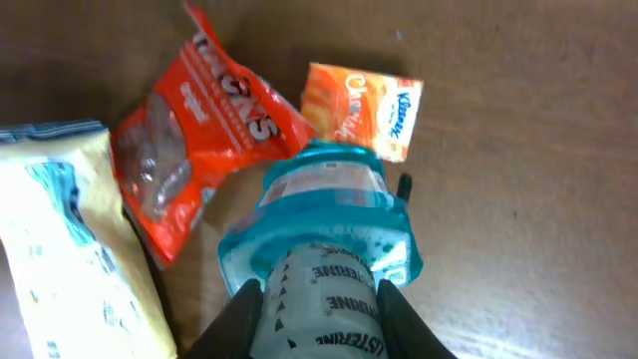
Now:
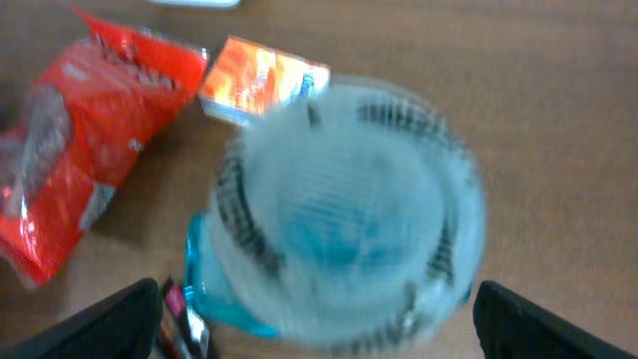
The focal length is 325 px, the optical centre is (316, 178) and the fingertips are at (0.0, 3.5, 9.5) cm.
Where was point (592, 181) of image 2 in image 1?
out of view
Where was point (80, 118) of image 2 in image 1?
[198, 167]
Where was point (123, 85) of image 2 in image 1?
[235, 141]
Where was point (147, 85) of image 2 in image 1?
[255, 139]
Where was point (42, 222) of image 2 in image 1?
[171, 230]
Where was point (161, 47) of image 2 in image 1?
[267, 95]
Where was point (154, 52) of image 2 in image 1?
[261, 94]
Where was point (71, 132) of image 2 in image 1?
[191, 177]
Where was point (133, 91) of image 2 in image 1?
[243, 149]
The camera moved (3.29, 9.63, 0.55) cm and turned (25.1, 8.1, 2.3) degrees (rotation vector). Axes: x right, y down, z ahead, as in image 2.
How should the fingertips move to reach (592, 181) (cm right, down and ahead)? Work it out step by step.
Match in image 1: out of view, so can't triangulate
Depth ≈ 22.4 cm
Right of the camera ≈ 19.3 cm
Down from the camera ≈ 0.2 cm
From the fingertips = (right, down, depth) - fingertips = (19.3, 0.2, 22.4) - (0.0, 3.5, 9.5) = (19.3, -3.3, 12.9) cm
Between the fingers? no
